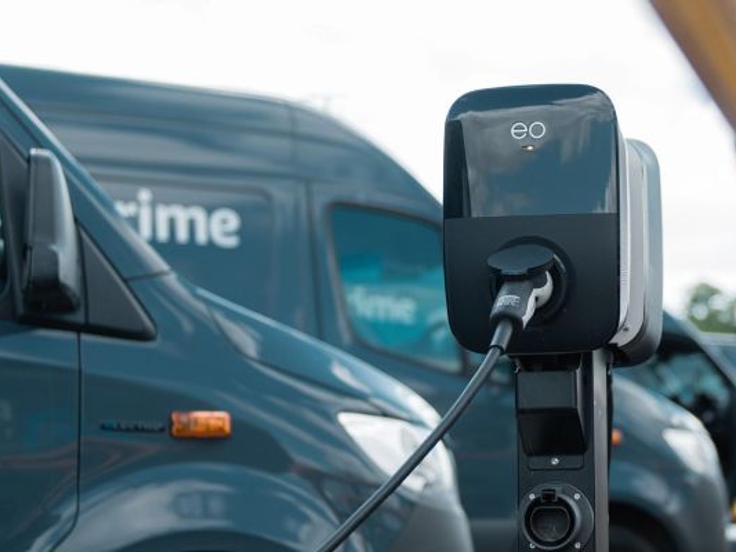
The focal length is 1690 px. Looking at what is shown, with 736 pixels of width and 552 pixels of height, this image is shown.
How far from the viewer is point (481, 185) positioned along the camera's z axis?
2.33 meters

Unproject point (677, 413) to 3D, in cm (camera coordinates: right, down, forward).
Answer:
(131, 58, 718)

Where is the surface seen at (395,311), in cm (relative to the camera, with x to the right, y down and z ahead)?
(11, 14, 673)

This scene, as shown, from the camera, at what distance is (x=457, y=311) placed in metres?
2.32

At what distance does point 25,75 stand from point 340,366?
9.25 feet

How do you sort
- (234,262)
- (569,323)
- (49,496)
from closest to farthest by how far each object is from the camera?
(569,323) → (49,496) → (234,262)

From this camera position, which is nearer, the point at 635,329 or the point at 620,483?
the point at 635,329

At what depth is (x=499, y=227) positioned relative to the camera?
2299 mm

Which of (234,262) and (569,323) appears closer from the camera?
(569,323)

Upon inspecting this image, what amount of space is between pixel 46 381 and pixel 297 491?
0.58m

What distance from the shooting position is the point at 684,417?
7247 millimetres

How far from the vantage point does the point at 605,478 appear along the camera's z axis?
2360 mm

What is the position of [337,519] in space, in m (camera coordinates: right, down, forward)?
(-0.06, 0.52, 3.60)

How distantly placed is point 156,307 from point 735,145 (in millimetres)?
1396

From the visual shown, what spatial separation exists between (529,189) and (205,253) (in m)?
4.17

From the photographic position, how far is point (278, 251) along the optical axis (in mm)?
6473

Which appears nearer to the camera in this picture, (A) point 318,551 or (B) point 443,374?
(A) point 318,551

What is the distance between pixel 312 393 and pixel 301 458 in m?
0.16

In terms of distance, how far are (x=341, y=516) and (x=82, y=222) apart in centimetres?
83

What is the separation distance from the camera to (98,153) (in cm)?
629

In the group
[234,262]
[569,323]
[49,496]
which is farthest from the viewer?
[234,262]

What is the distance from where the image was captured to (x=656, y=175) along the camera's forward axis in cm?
247

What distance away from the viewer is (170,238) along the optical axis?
250 inches
